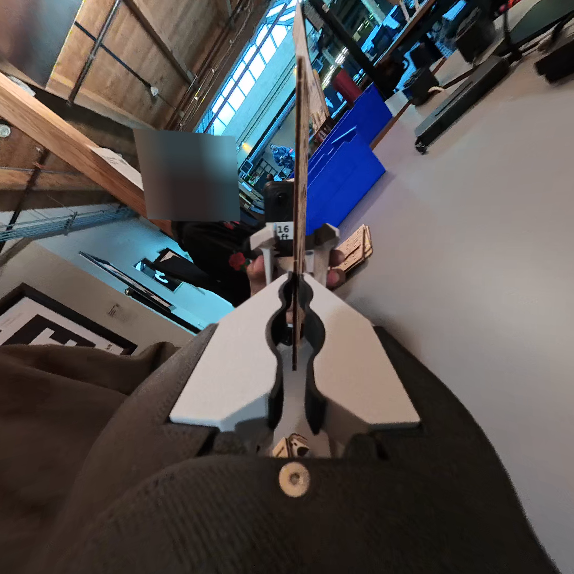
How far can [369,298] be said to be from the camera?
0.299 meters

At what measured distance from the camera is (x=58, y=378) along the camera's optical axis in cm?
32.8

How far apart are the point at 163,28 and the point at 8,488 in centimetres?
569.9

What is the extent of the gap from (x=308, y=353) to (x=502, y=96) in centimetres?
41.1

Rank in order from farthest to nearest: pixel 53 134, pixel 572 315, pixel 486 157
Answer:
pixel 53 134
pixel 486 157
pixel 572 315

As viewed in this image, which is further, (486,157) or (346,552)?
(486,157)

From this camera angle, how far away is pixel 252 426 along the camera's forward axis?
0.223 feet

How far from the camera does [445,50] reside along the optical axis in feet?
7.999

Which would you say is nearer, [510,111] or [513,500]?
[513,500]

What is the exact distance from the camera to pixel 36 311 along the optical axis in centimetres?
69.5

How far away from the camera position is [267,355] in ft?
0.266

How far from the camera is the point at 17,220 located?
369.9 cm

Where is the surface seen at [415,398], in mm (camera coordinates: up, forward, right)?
(-30, 67, 34)

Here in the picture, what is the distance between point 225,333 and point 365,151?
534mm

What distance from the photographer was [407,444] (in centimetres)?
5.7

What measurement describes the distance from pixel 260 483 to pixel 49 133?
240.5 cm

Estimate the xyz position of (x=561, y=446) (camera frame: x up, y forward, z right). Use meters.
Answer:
(-0.070, 0.106, 0.119)

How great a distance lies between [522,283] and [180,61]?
19.653 feet

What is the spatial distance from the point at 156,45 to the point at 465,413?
584.8cm

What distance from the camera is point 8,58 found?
1795mm

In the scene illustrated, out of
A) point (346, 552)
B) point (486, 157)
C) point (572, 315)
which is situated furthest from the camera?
point (486, 157)

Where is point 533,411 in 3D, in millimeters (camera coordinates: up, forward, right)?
(-62, 120, 121)
